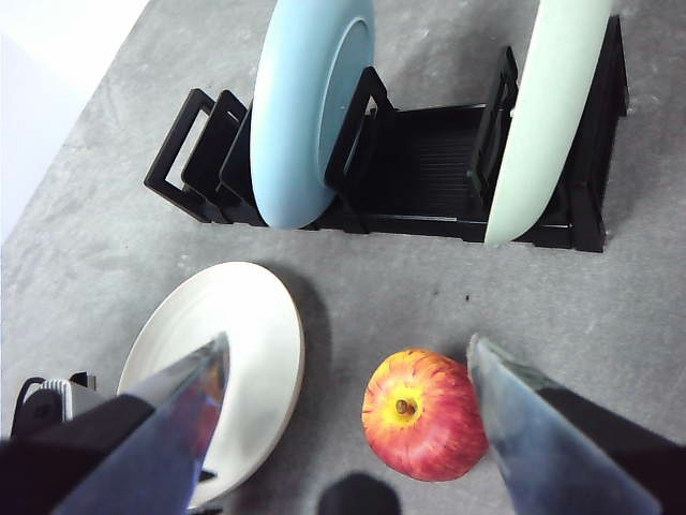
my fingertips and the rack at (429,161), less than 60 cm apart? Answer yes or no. Yes.
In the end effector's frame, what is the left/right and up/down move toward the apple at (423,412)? Right by 3.8 cm / down by 9.7 cm.
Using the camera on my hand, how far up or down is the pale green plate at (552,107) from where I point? Up by 5.8 cm.
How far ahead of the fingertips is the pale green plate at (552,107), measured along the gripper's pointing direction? 8.6 cm.
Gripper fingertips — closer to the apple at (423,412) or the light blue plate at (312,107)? The apple.
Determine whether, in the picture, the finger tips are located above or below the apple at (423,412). Above.
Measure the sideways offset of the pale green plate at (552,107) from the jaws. Right by 8.0 cm.
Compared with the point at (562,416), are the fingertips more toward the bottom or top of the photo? Top.
